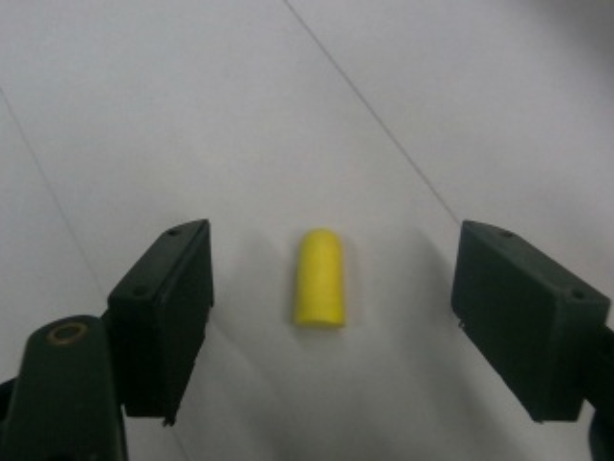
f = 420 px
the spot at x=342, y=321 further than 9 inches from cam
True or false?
false
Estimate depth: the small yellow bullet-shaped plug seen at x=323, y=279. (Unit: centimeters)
Depth: 10 centimeters.
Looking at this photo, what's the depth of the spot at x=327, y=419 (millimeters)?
I'd say 104 millimeters.
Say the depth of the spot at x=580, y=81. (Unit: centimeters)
Around 13 centimeters.
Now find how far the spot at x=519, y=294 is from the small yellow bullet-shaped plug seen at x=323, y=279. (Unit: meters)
About 0.04 meters, straight-line.
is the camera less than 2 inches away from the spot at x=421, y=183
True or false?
false
